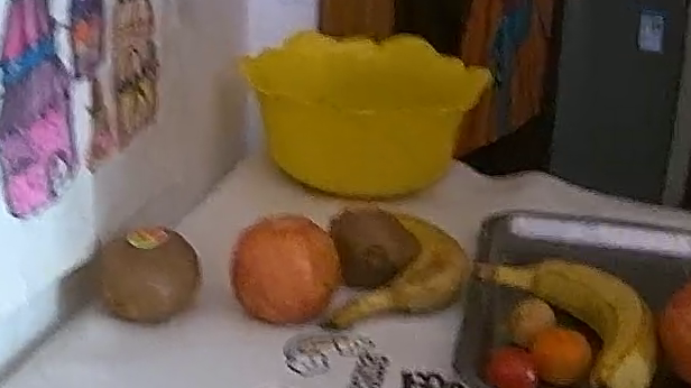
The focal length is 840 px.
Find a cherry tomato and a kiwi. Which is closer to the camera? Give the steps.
Cherry tomato: at (507, 368), depth ≈ 40.5 cm
Kiwi: at (146, 267), depth ≈ 46.0 cm
Compare the depths: 40.5 < 46.0
Closer: cherry tomato
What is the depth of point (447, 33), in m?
1.047
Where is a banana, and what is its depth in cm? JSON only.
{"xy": [595, 297], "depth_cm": 46.8}
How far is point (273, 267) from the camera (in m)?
0.460
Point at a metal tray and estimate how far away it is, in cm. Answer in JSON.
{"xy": [651, 257], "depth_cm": 58.2}
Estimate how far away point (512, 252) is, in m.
0.592
